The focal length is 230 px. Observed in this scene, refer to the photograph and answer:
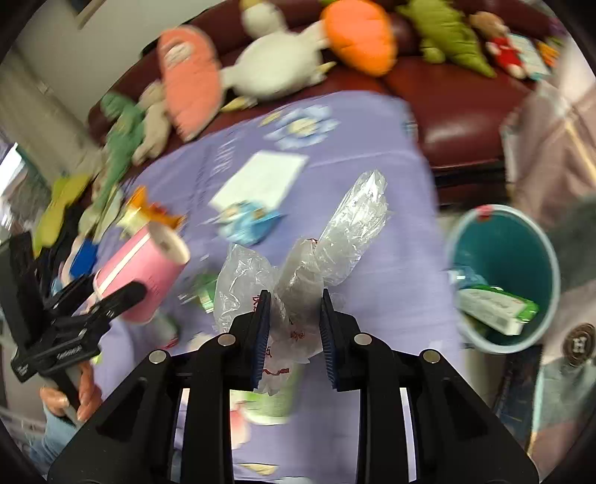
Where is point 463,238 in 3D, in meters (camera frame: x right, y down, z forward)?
(0.290, -0.002, 0.314)

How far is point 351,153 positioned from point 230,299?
0.295m

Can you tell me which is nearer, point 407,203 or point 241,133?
point 407,203

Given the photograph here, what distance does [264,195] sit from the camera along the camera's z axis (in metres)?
0.352

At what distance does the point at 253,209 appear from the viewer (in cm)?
28.6

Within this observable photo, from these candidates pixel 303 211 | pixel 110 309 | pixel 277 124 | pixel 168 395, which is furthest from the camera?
pixel 277 124

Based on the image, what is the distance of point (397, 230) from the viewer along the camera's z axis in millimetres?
254

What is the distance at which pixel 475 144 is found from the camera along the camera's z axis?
1.253 feet

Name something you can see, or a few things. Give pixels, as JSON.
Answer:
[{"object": "crumpled clear plastic bag", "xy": [317, 253]}, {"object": "teal trash bin", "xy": [503, 275]}]

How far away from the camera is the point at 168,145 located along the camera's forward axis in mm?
777

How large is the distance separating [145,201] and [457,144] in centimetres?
66.5

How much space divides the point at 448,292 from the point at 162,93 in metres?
1.174

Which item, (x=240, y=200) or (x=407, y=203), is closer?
(x=407, y=203)

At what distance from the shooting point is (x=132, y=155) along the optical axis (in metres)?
0.809

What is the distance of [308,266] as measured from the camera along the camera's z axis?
110 millimetres

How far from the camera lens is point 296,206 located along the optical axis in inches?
12.69

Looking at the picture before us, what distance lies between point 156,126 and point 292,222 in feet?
2.831

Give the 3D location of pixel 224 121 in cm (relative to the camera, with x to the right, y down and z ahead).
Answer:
(-23.8, -40.6, 68.1)
